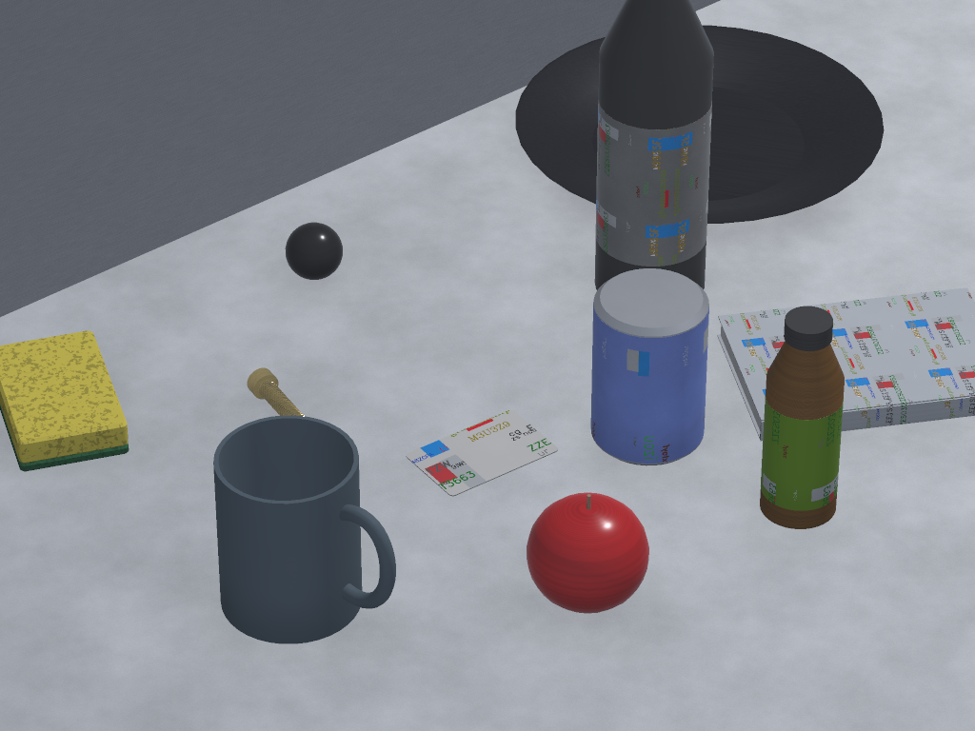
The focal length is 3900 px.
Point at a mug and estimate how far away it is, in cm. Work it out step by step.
Pixel: (293, 530)
Opposite edges: (299, 416), (311, 640)
Apparent size = √((311 − 299)² + (640 − 416)²) = 224 px
Real size ≈ 13.7 cm
Distance from the camera = focal length × real size / apparent size = 3900 × 13.7 / 224 = 238.5 cm
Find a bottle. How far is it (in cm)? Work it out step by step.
Pixel: (803, 424)
Opposite edges: (765, 415), (842, 419)
Apparent size = √((842 − 765)² + (419 − 415)²) = 77 px
Real size ≈ 4.8 cm
Distance from the camera = focal length × real size / apparent size = 3900 × 4.8 / 77 = 243.1 cm
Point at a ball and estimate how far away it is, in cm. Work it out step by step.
Pixel: (313, 250)
Opposite edges: (286, 251), (342, 251)
Apparent size = 342 − 286 = 56 px
Real size ≈ 3.9 cm
Distance from the camera = focal length × real size / apparent size = 3900 × 3.9 / 56 = 271.6 cm
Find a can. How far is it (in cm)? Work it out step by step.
Pixel: (649, 366)
Opposite edges: (646, 465), (652, 269)
Apparent size = √((652 − 646)² + (465 − 269)²) = 196 px
Real size ≈ 12.7 cm
Distance from the camera = focal length × real size / apparent size = 3900 × 12.7 / 196 = 252.7 cm
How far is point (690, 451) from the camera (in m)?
2.534
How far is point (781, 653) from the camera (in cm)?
238.0
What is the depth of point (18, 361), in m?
2.582
